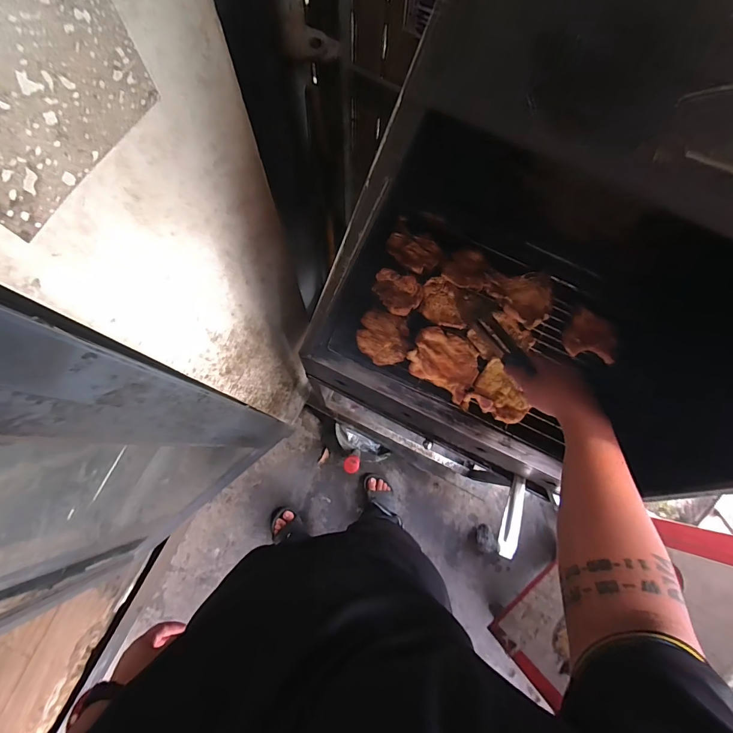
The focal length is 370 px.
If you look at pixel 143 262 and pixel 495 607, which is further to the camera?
pixel 495 607

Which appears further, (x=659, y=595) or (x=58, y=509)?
(x=58, y=509)

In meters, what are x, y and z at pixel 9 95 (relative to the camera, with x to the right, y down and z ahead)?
(-0.174, -0.132, 0.180)

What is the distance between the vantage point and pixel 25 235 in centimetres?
21.7

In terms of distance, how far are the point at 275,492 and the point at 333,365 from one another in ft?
3.10

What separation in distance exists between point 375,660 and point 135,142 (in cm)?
39.5

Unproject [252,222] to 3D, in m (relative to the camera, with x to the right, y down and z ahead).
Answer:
(-0.134, -0.169, 0.434)

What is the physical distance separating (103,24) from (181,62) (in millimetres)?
59

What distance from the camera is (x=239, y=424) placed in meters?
0.73

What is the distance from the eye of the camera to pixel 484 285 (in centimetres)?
71.9

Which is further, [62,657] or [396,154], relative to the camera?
[62,657]

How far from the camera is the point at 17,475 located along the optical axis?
147.6cm

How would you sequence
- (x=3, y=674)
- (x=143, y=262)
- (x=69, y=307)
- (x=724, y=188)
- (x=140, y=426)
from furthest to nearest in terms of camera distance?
(x=3, y=674)
(x=140, y=426)
(x=143, y=262)
(x=69, y=307)
(x=724, y=188)

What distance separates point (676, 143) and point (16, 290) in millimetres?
354

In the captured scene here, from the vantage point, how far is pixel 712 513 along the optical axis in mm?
1575

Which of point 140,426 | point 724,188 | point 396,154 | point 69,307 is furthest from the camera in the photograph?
point 140,426

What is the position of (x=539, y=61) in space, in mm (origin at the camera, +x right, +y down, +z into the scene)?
(73, -130, 157)

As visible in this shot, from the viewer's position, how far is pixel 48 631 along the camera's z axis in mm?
1180

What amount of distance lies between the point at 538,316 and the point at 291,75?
601 millimetres

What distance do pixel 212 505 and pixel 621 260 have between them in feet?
4.56

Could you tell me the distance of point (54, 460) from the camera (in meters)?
1.45

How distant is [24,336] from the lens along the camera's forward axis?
0.738 feet

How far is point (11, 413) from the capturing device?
0.28 m
